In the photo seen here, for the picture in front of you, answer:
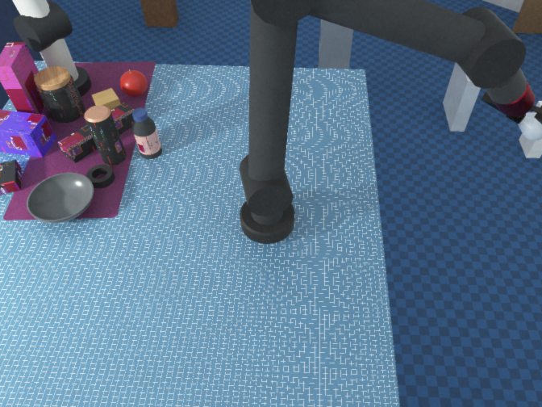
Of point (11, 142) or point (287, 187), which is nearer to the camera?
point (287, 187)

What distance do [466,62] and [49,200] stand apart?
84.1 centimetres

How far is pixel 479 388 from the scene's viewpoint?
1.58 m

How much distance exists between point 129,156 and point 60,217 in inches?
8.12

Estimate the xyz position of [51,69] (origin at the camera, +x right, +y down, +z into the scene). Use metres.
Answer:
(-0.513, -0.314, 1.124)

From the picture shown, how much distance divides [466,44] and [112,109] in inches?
32.04

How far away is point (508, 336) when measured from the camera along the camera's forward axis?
5.570ft

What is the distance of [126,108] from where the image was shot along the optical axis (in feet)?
3.75

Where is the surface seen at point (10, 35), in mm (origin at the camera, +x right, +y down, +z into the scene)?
(-1347, -868, 2500)

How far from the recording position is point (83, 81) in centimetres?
122.0

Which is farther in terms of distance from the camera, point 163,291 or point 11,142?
point 11,142

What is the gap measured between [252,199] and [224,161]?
0.28m

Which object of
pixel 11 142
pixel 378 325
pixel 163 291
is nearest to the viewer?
pixel 378 325

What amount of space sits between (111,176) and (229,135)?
0.930 ft

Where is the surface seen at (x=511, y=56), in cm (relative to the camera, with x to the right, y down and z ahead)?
(34.7, -21.2, 66.6)

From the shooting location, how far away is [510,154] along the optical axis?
7.505ft

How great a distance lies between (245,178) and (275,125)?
154 mm

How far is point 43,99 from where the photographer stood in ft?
3.67

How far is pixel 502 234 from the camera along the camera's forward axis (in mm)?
1985

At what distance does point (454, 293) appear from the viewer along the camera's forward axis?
1815mm

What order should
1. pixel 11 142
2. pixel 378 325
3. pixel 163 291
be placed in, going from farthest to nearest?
pixel 11 142 → pixel 163 291 → pixel 378 325

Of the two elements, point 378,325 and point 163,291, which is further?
point 163,291

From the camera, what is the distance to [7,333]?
0.83 meters
